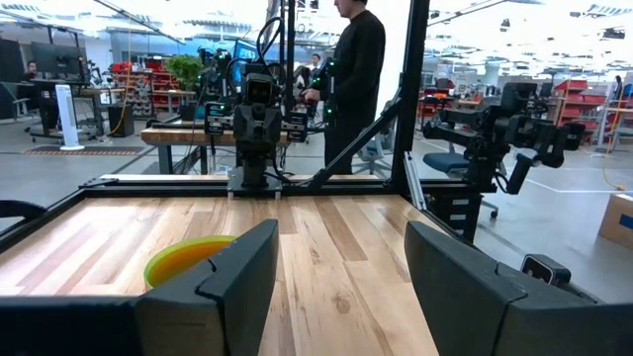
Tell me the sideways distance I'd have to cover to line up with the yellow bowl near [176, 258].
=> Approximately 15.5 centimetres to the left.
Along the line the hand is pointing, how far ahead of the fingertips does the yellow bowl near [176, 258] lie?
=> The yellow bowl near [176, 258]: 18.0 centimetres.
